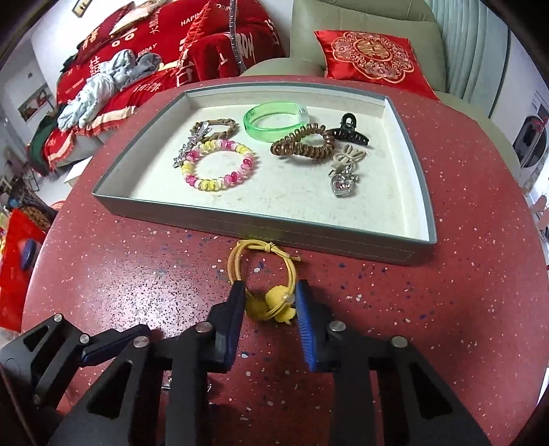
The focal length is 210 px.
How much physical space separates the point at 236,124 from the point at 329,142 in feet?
0.384

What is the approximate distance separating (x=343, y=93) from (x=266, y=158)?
0.477 feet

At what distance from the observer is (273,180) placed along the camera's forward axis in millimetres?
174

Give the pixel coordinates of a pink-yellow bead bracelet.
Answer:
(219, 165)

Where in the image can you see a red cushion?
(370,58)

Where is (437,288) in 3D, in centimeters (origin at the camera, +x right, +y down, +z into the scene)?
(12.6, 4.0, 11.6)

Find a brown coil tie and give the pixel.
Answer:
[302, 144]

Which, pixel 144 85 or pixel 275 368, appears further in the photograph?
pixel 144 85

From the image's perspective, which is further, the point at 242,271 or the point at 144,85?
the point at 144,85

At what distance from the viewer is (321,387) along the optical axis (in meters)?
0.099

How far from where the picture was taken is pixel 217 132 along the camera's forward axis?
22.2cm

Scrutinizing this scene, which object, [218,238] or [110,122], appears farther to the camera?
[110,122]

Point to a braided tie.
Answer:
[212,129]

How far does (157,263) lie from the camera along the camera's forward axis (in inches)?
5.93

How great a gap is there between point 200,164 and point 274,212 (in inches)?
3.87

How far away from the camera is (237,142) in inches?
7.58

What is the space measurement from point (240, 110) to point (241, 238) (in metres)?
0.197

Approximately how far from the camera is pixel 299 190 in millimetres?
166

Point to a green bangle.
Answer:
[274, 120]

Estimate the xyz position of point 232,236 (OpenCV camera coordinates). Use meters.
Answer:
(-0.027, 0.002, 0.152)

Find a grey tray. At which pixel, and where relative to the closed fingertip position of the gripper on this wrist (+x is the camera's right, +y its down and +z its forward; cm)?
(261,224), offset (-0.5, -4.2, -0.4)

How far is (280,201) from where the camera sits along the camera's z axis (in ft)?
0.535

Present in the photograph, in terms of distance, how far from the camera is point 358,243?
117mm
